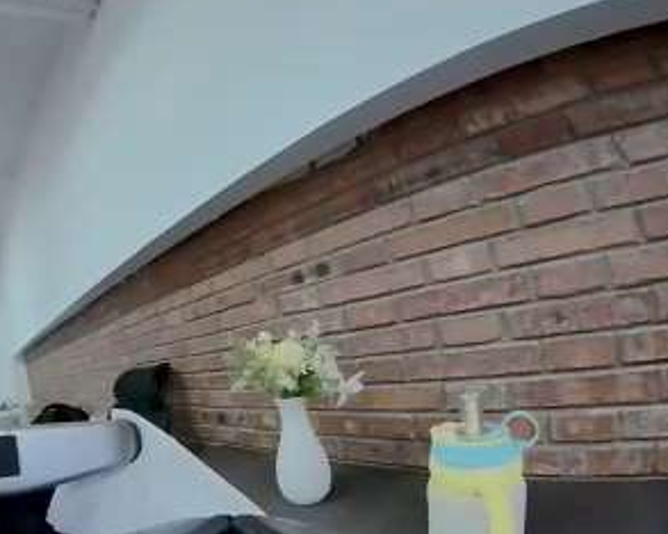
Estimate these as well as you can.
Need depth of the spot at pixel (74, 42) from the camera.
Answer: 57.3 in
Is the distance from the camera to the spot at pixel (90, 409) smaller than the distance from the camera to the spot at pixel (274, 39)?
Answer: No
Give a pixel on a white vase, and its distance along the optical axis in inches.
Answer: (304, 457), 21.8 in
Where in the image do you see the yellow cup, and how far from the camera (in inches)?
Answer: (482, 489), 12.5 in
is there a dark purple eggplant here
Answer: No
